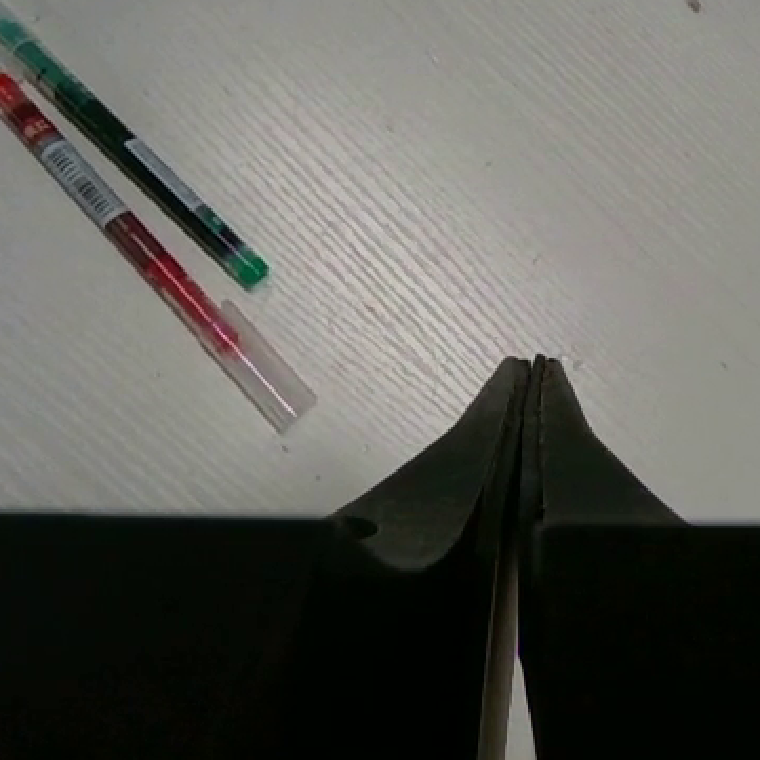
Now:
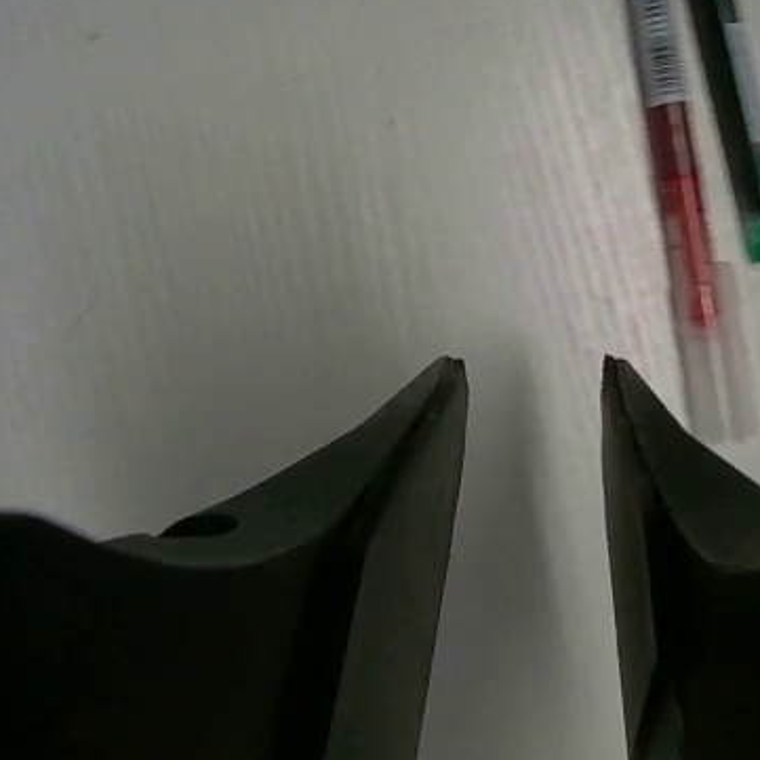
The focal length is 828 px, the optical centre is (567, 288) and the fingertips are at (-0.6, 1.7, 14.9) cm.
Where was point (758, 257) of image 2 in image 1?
[248, 283]
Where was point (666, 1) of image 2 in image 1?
[69, 151]
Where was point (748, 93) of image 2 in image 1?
[168, 179]
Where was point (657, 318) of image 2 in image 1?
[197, 363]
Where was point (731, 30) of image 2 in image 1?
[132, 144]
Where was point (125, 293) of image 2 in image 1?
out of view
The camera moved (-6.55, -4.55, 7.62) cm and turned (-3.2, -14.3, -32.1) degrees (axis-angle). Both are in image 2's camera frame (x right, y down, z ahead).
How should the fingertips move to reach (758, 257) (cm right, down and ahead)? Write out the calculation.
Same point in image 1: (248, 283)
Lens distortion: small
Corrected for the turn = (248, 283) rotated by (3.2, 14.3, 32.1) degrees = (518, 135)
Parallax in x = 518 - 758 = -240 px
Pixels from centre = 518 - 567 = -49 px
Depth = (focal length * move right - pixels from centre * move ahead) / parallax = (828 * (-6.55) - (-49) * 7.62) / (-240) = (-5423.4 - (-373.38)) / (-240) = -5050.02 / (-240) = 21.0 cm
Right of the camera = (x - centre x) * depth / focal length = (758 - 567) * 21.0 / 828 = 4.8 cm
Down from the camera = (y - centre y) * depth / focal length = (257 - 288) * 21.0 / 828 = -0.8 cm
Offset = (right, down, depth) - fingertips = (4.8, -0.8, 21.0) - (-0.6, 1.7, 14.9) = (5.4, -2.5, 6.1) cm
Between the fingers? no
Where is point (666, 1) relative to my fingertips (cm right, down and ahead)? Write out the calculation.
Same point in image 1: (69, 151)
Lens distortion: small
Corrected for the turn = (69, 151) rotated by (3.2, 14.3, 32.1) degrees = (447, -53)
Parallax in x = 447 - 666 = -219 px
Pixels from centre = 447 - 567 = -120 px
Depth = (focal length * move right - pixels from centre * move ahead) / parallax = (828 * (-6.55) - (-120) * 7.62) / (-219) = (-5423.4 - (-914.4)) / (-219) = -4509 / (-219) = 20.6 cm
Right of the camera = (x - centre x) * depth / focal length = (666 - 567) * 20.6 / 828 = 2.5 cm
Down from the camera = (y - centre y) * depth / focal length = (1 - 288) * 20.6 / 828 = -7.1 cm
Offset = (right, down, depth) - fingertips = (2.5, -7.1, 20.6) - (-0.6, 1.7, 14.9) = (3.1, -8.8, 5.7) cm
Between the fingers? no
